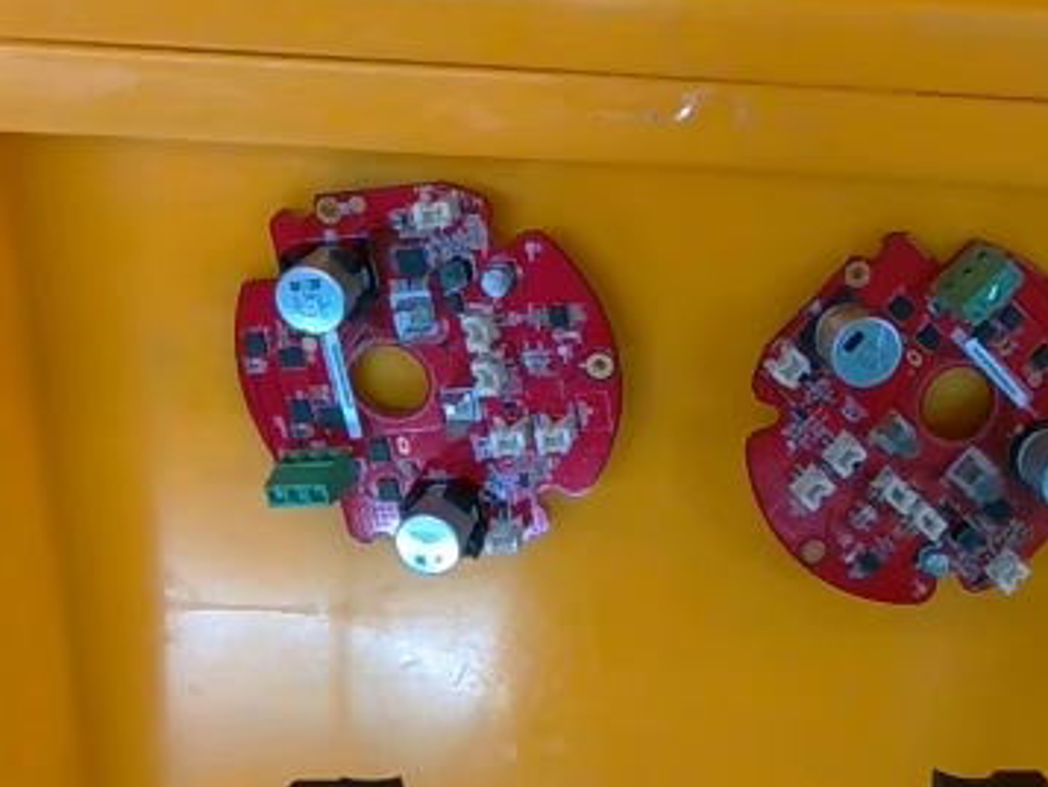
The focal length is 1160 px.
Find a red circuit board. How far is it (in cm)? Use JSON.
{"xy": [852, 488], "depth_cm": 27.6}
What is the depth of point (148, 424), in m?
0.277
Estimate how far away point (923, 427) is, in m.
0.277
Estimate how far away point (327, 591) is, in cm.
29.4
